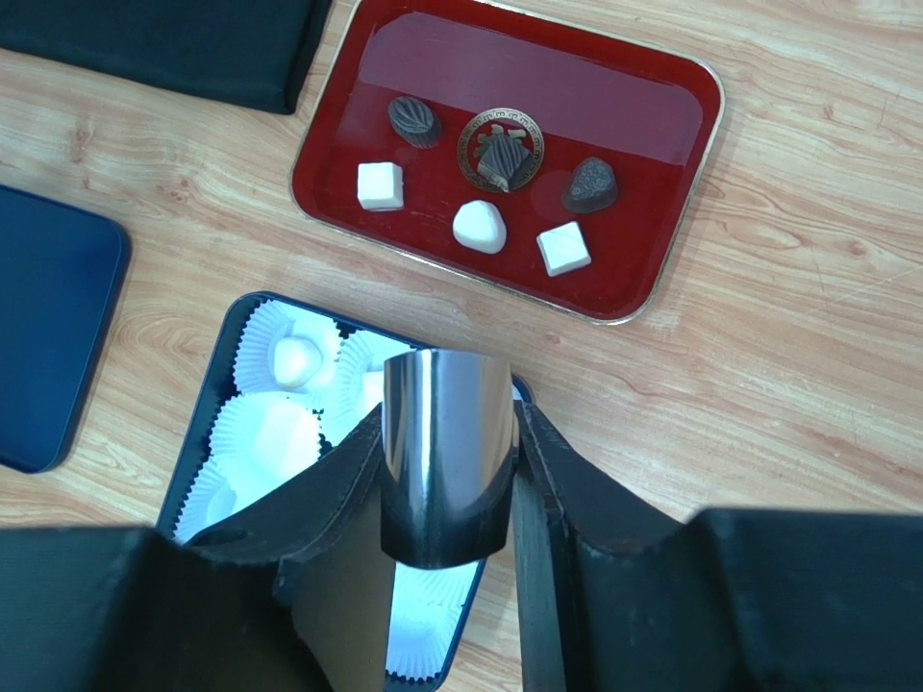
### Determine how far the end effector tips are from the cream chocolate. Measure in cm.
25.9 centimetres

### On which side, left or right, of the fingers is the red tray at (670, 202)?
right

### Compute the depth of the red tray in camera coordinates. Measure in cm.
37.1 centimetres

